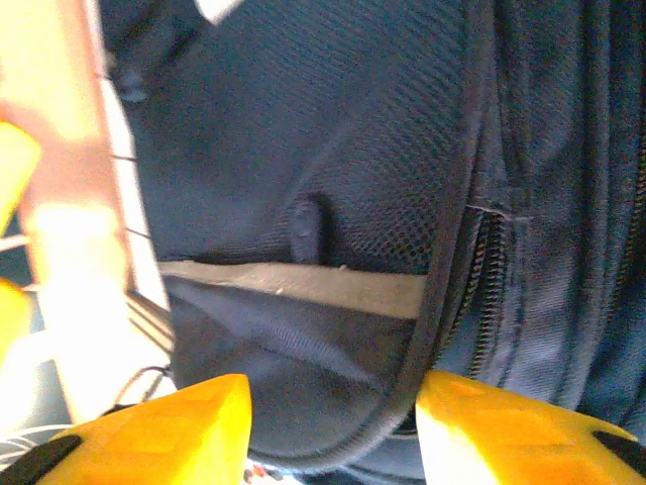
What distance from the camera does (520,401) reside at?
73mm

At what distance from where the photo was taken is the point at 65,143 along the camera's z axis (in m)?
0.553

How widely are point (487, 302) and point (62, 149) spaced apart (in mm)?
633

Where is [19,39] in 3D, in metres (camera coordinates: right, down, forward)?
(-0.382, -0.260, 0.498)

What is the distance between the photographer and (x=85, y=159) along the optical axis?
57.3 cm

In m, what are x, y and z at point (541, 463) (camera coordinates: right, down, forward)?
(0.032, 0.032, 0.058)

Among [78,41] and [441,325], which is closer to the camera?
[441,325]

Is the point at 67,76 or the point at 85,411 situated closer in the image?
the point at 67,76

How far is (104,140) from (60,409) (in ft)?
1.381

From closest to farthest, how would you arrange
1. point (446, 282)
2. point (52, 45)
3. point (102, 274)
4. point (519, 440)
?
point (519, 440) → point (446, 282) → point (52, 45) → point (102, 274)

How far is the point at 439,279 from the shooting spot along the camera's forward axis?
8.2cm

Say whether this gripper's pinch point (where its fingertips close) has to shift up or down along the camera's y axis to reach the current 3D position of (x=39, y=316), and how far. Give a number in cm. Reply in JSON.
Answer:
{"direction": "down", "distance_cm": 6.8}

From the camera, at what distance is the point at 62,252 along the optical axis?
0.580 meters

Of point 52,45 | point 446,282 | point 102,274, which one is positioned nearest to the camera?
point 446,282

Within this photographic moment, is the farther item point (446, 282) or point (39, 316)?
point (39, 316)

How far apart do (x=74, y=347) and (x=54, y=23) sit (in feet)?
1.510

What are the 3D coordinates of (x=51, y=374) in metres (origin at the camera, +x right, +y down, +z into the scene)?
(-0.413, 0.194, 0.601)

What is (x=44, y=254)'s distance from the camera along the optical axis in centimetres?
56.6

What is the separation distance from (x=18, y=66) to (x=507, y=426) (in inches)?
25.91

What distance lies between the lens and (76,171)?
1.867 feet

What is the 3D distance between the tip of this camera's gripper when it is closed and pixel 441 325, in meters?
0.031

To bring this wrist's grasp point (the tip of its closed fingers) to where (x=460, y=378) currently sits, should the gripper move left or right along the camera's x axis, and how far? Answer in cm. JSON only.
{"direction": "right", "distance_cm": 2.7}

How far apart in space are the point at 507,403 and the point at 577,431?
0.012 metres

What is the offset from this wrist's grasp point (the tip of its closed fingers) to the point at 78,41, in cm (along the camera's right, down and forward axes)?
(-33.3, -31.2, 44.1)

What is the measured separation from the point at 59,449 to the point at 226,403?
1.06 inches

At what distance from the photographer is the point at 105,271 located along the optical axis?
62.7 centimetres

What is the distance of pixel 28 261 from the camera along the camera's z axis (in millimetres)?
555
